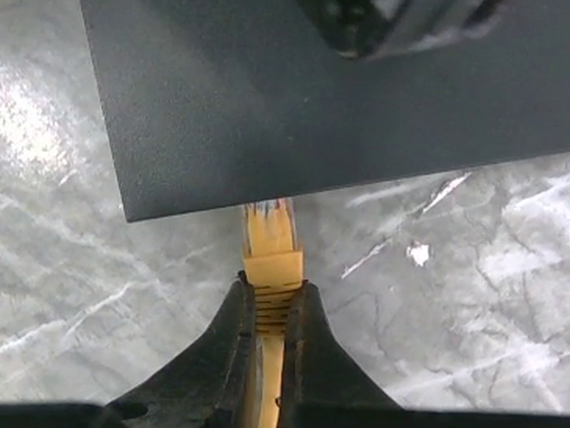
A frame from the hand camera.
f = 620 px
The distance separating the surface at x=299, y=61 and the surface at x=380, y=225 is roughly 0.050 m.
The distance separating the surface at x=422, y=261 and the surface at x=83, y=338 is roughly 0.087 m.
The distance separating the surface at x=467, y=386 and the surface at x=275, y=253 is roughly 0.070 m.
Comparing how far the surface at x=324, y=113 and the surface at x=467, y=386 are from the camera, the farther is the surface at x=467, y=386.
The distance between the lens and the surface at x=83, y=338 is 0.152 m.
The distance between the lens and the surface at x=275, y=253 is 0.137 m.
